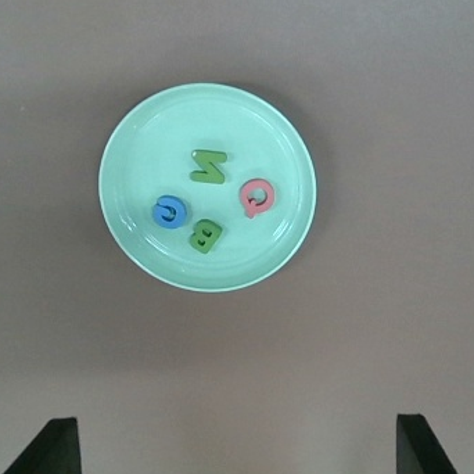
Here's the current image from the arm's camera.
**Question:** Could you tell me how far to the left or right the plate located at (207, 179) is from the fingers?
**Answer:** Left by 4.8 centimetres

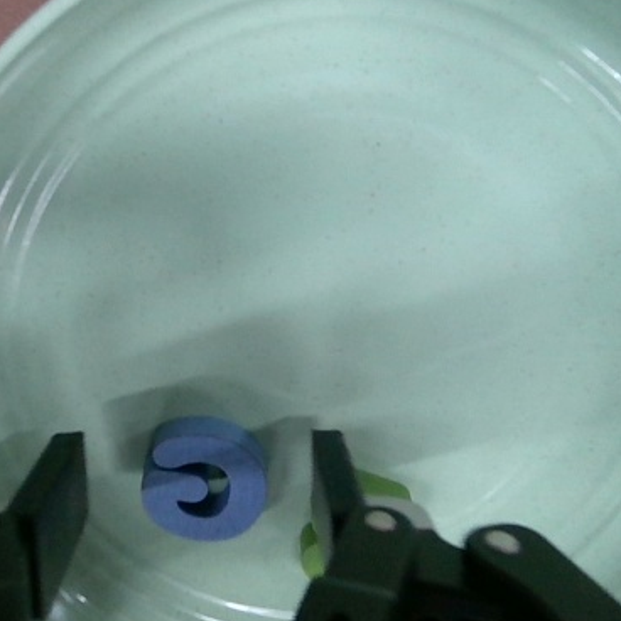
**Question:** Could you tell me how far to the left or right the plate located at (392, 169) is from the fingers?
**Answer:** Right by 4.5 centimetres

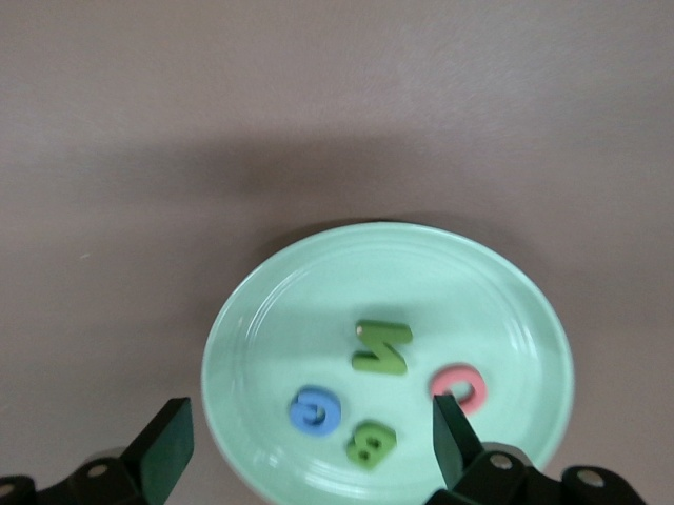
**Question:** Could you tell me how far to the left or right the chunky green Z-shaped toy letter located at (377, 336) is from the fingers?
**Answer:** Right by 3.3 centimetres

